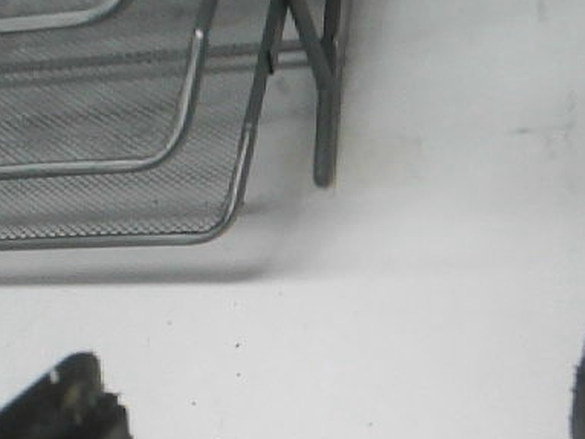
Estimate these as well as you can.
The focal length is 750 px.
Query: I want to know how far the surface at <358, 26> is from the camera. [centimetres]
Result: About 45.7 centimetres
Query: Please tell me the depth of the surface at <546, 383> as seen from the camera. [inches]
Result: About 12.5 inches
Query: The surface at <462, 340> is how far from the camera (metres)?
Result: About 0.339 metres
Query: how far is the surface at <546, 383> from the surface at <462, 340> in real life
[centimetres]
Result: About 4.0 centimetres
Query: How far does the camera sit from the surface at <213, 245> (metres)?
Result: About 0.407 metres
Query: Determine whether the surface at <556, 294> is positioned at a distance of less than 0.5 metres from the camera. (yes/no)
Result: Yes
